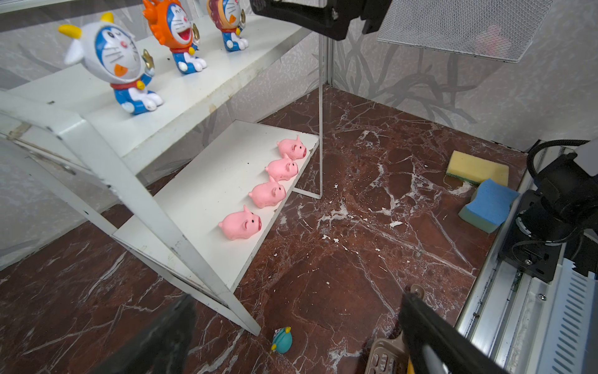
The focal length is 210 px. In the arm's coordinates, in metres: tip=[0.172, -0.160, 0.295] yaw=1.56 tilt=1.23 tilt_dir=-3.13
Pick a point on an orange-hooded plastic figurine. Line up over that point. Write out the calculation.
Orange-hooded plastic figurine: at (171, 26)
Going straight down, the gripper lands at: (313, 373)
Error right in the image ≈ -0.080 m
Error up in the image ≈ 0.150 m
Image right, in the arm's axes = (cos(yaw), sin(yaw)) = (cos(1.56), sin(1.56)) = (0.011, 1.000)
Image up, in the arm's axes = (-sin(yaw), cos(yaw)) = (-1.000, 0.011)
Move = error right × image right + error up × image up = -0.080 × (0.011, 1.000) + 0.150 × (-1.000, 0.011) = (-0.151, -0.078) m
New position = tip + move = (0.172, -0.160) + (-0.151, -0.078) = (0.021, -0.238) m
Length of the move = √((-0.151)² + (-0.078)²) = 0.170 m
Lined up already (within 0.02 m)? 0.170 ≥ 0.02, so no
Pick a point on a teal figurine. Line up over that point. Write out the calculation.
Teal figurine: at (283, 338)
Going straight down, the gripper lands at: (313, 373)
Error right in the image ≈ -0.040 m
Error up in the image ≈ 0.034 m
Image right, in the arm's axes = (cos(yaw), sin(yaw)) = (cos(1.56), sin(1.56)) = (0.011, 1.000)
Image up, in the arm's axes = (-sin(yaw), cos(yaw)) = (-1.000, 0.011)
Move = error right × image right + error up × image up = -0.040 × (0.011, 1.000) + 0.034 × (-1.000, 0.011) = (-0.034, -0.040) m
New position = tip + move = (0.172, -0.160) + (-0.034, -0.040) = (0.138, -0.200) m
Length of the move = √((-0.034)² + (-0.040)²) = 0.052 m
Lined up already (within 0.02 m)? 0.052 ≥ 0.02, so no
